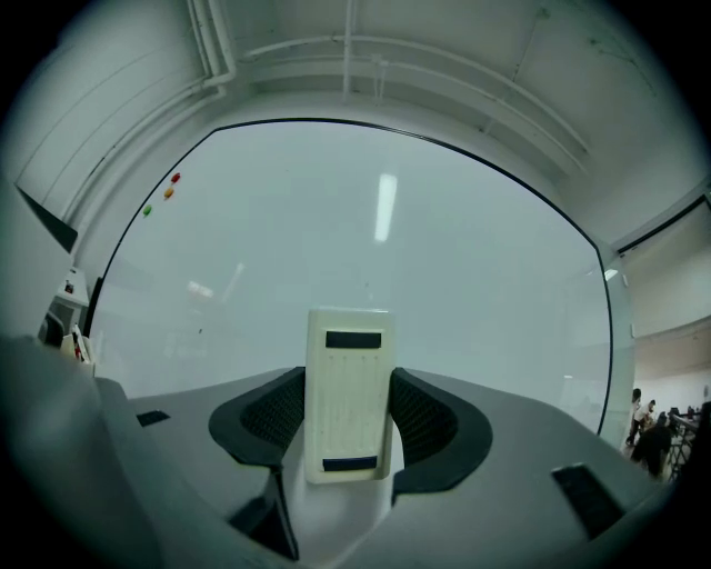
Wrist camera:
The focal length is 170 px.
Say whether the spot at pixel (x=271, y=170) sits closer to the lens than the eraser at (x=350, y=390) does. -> Nope
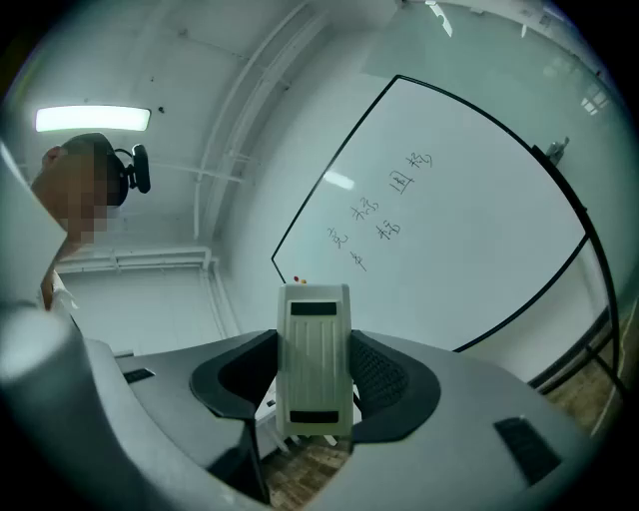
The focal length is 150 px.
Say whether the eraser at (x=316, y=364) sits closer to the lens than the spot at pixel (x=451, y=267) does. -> Yep
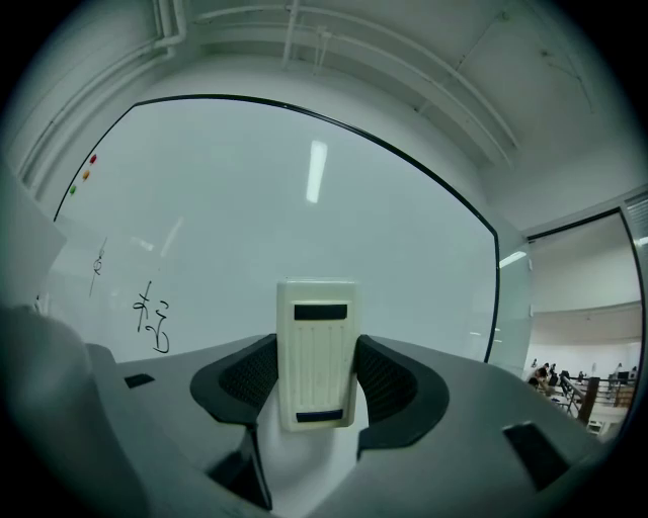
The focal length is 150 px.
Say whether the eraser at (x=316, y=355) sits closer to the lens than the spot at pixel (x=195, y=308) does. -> Yep
